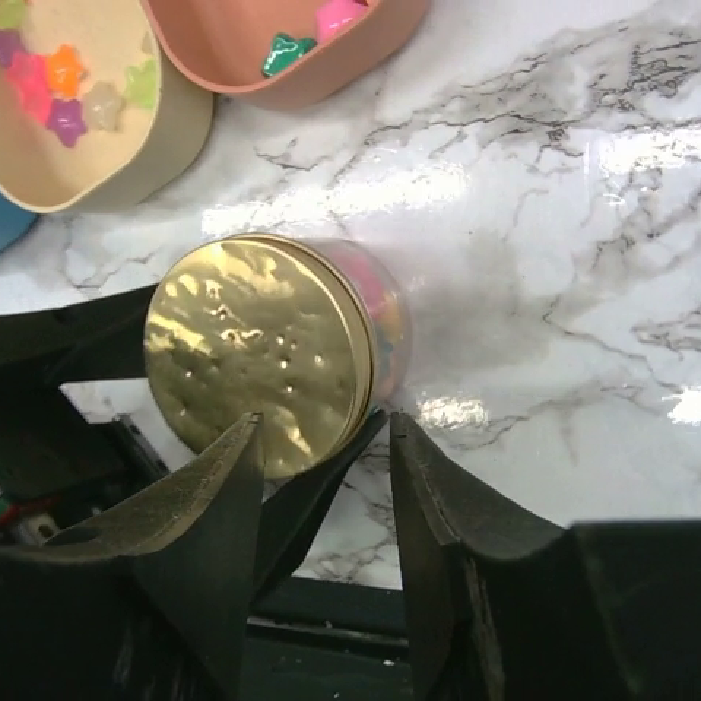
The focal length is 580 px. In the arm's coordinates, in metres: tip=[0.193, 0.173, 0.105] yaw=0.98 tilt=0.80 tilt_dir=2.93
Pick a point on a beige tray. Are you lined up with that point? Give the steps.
Beige tray: at (40, 183)
Where the gripper would land if lowered vertically: (369, 401)
Error right in the picture ≈ -0.171 m
Error up in the picture ≈ 0.082 m
Picture right, in the arm's axes = (cos(yaw), sin(yaw)) = (cos(0.98), sin(0.98)) = (0.557, 0.830)
Picture up, in the arm's axes = (-sin(yaw), cos(yaw)) = (-0.830, 0.557)
Move = error right · picture right + error up · picture up = -0.171 · (0.557, 0.830) + 0.082 · (-0.830, 0.557) = (-0.163, -0.096) m
Target = tip + move = (0.193, 0.173) + (-0.163, -0.096) = (0.030, 0.077) m
Distance to move = √((-0.163)² + (-0.096)²) = 0.189 m
Lined up (within 0.02 m)? 0.189 ≥ 0.02, so no
